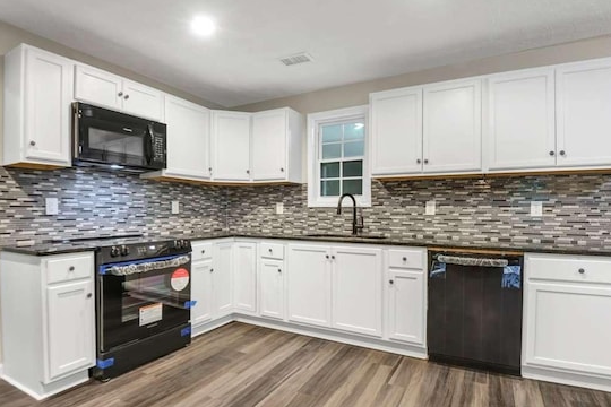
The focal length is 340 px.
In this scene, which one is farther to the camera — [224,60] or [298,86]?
[298,86]

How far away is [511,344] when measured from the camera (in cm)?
235

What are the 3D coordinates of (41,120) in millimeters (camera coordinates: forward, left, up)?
(2295, 1760, 551)

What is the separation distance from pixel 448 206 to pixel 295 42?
188 cm

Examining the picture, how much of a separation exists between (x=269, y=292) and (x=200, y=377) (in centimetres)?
110

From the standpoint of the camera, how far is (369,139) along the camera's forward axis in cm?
325

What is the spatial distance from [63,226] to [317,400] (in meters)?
2.27

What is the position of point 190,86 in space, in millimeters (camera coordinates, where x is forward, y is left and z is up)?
(3660, 1209, 1227)

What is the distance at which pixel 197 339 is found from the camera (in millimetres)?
3007

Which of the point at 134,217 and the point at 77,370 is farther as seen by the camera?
the point at 134,217

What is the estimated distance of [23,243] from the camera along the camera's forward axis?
2.39 m

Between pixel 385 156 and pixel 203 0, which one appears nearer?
pixel 203 0

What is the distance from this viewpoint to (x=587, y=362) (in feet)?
7.15

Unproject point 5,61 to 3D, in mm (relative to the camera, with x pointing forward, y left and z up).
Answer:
(2352, 2041, 961)

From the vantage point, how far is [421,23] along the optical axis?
2.43 metres

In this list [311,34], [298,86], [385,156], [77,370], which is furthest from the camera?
[298,86]

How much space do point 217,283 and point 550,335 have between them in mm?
2677

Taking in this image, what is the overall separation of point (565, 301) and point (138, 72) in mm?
3910

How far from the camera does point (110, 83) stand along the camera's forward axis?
2686 mm

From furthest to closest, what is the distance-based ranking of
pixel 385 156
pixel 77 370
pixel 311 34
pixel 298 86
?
pixel 298 86
pixel 385 156
pixel 311 34
pixel 77 370

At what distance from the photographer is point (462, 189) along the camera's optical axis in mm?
3031

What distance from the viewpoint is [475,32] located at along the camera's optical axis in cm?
255

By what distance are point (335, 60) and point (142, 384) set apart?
114 inches
